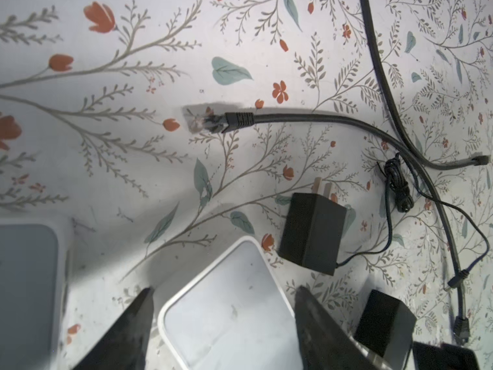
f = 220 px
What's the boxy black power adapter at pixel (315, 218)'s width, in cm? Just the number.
4.1

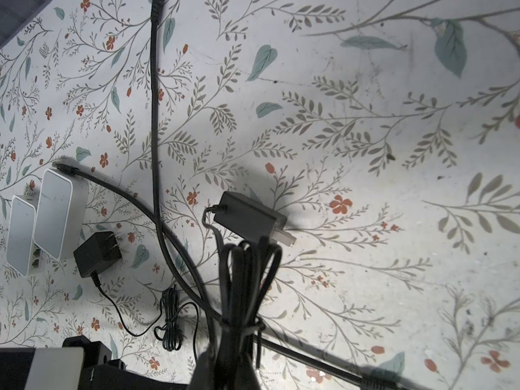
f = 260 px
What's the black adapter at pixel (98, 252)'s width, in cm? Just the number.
3.9

